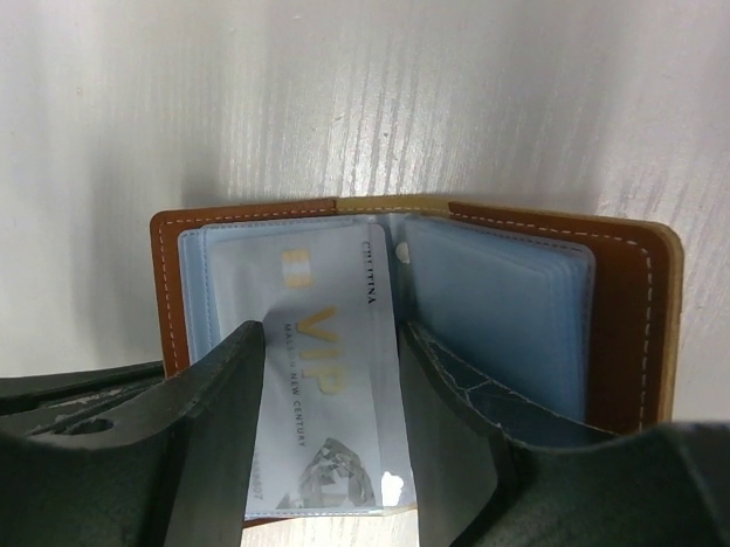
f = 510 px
Q1. How distant is the white wood-grain table at (x=18, y=108) from the card holder at (x=618, y=307), in meters? Format: JSON
A1. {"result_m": 0.214}

Q2. Farther one, the credit card at (x=330, y=400) or the white wood-grain table at (x=18, y=108)? Format: JSON
A2. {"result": "white wood-grain table"}

Q3. How far off is the surface at (x=700, y=376) from the credit card at (x=330, y=400), in meters? Format: JSON
A3. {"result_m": 0.098}

Q4. how about the surface at (x=274, y=422), is it farther than 0.12 m from the camera
Format: JSON
A4. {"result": true}

Q5. How far from the camera would you say the card holder at (x=618, y=307) is, in meters? Format: JSON
A5. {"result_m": 0.108}

Q6. Is the surface at (x=386, y=447) less than 0.06 m away from where the picture was taken? Format: JSON
A6. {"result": false}

